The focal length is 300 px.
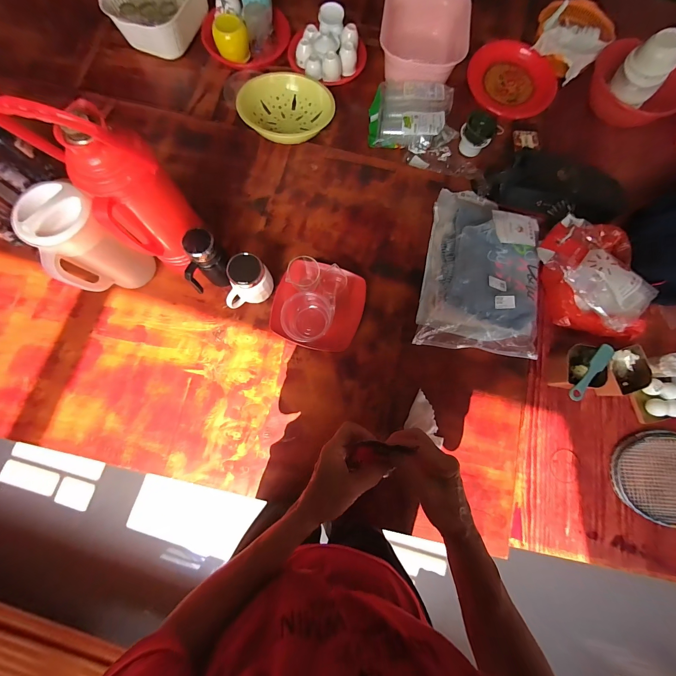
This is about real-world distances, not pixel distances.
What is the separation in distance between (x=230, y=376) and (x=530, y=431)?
70.2 centimetres

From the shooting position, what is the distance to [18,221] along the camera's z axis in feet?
1.70

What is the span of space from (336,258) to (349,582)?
634 mm

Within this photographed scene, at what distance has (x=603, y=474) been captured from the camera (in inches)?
26.98

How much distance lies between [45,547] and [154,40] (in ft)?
5.47

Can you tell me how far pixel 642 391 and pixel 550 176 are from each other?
1.846ft

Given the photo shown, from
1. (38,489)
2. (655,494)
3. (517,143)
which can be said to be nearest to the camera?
(655,494)

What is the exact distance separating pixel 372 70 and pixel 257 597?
1.21 m

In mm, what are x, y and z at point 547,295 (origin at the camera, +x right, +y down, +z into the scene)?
(515, -105, 738)

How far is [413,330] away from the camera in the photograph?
711 mm

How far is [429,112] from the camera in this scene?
805 mm

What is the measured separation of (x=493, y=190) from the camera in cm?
82.7

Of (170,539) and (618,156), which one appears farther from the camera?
(170,539)

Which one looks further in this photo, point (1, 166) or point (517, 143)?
point (517, 143)

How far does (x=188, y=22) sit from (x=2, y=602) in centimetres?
189.2

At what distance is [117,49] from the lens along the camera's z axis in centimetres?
89.5

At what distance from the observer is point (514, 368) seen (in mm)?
715

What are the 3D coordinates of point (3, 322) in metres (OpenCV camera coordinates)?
(-0.788, -0.037, 0.708)

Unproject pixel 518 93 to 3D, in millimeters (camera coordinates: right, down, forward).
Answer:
(528, -716, 879)

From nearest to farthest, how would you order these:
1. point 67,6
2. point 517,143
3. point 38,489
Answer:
point 517,143
point 67,6
point 38,489

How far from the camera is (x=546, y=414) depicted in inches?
27.62

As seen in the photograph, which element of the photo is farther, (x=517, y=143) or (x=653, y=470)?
(x=517, y=143)

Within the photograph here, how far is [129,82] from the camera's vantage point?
0.89 m
